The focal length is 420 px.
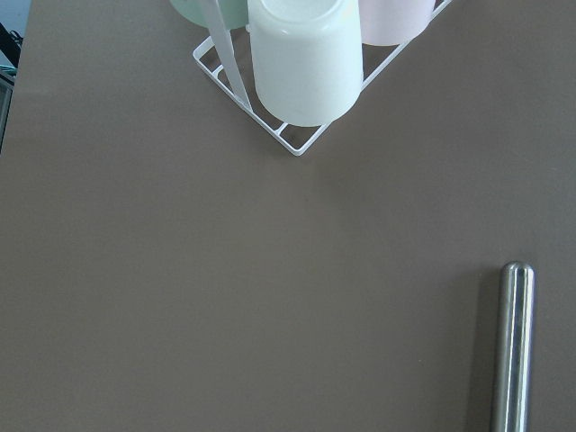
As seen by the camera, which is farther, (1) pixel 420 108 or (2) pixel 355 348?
(1) pixel 420 108

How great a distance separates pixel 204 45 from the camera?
1.240ft

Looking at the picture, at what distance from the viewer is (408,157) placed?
365 millimetres

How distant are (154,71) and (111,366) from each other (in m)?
0.264

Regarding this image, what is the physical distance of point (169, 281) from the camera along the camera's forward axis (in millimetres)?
359

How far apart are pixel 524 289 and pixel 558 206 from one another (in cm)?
8.3

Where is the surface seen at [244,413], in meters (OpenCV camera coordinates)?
(-0.036, 0.159, 0.342)

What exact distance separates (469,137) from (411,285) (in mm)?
139

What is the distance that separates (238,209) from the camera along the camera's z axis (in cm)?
36.5

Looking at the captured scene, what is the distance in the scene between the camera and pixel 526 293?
32.7 centimetres

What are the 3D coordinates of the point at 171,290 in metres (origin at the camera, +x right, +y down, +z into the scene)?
(-0.100, 0.061, 0.358)

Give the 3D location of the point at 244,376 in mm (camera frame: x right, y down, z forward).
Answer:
(-36, 131, 346)

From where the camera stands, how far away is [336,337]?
1.138 ft

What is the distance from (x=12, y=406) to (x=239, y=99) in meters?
0.324

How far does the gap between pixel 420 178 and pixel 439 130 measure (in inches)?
1.85

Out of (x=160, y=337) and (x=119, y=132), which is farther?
(x=119, y=132)

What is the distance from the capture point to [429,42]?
378 millimetres

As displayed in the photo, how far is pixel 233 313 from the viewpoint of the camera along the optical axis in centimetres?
35.3

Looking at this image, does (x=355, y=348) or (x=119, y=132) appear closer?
(x=355, y=348)

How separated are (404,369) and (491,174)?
0.181 meters

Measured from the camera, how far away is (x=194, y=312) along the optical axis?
355mm
